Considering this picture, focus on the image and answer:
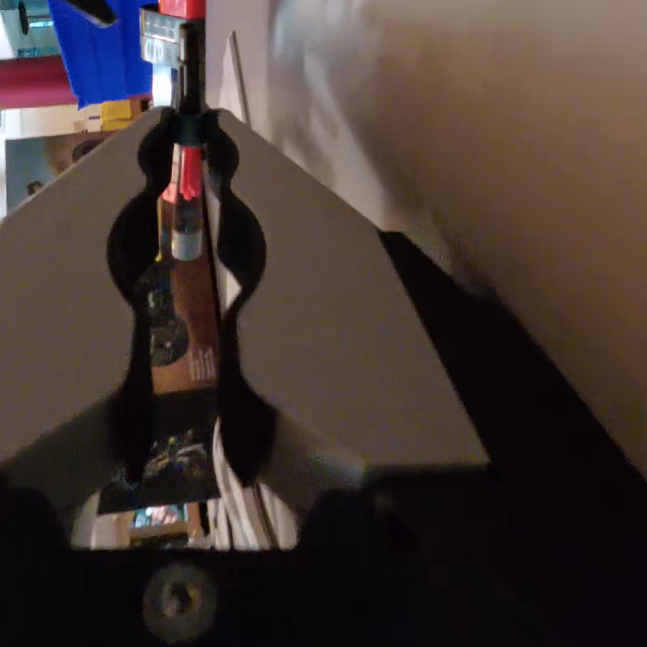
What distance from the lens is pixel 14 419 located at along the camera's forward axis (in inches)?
2.62

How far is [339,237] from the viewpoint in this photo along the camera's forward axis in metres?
0.098

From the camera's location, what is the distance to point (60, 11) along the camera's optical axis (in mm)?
397

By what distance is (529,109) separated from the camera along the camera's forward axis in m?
0.078

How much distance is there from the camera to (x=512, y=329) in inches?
3.56

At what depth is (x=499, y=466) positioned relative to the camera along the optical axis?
0.075 meters

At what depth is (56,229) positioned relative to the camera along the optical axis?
8.9cm

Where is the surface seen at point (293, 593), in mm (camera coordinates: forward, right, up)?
(58, -4, -21)

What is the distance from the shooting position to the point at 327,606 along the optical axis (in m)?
0.058

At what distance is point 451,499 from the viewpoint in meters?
0.071
